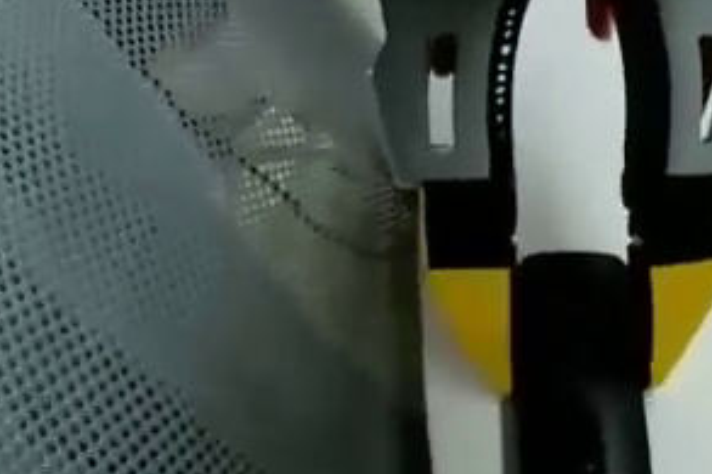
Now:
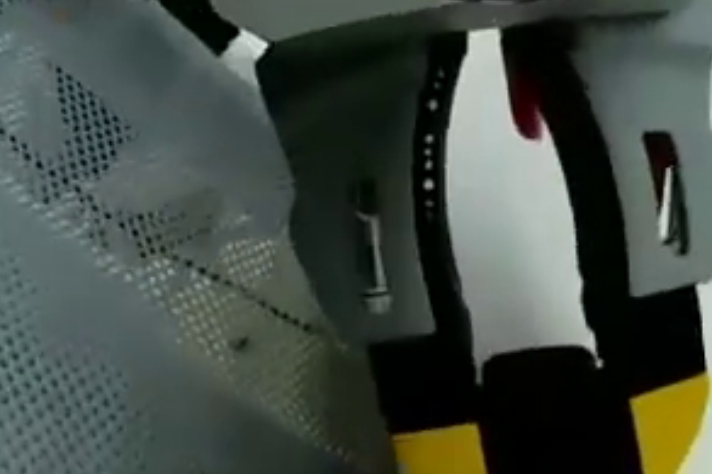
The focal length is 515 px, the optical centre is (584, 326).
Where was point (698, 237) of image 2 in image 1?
out of view
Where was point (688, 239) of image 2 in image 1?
out of view
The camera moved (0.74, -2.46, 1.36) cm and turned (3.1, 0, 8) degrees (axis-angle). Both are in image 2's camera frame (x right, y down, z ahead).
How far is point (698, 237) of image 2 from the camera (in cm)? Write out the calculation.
In image 1: out of view, so can't triangulate
Estimated depth ~ 10.7 cm
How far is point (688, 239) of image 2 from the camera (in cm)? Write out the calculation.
In image 1: out of view, so can't triangulate
Estimated depth ~ 10.8 cm
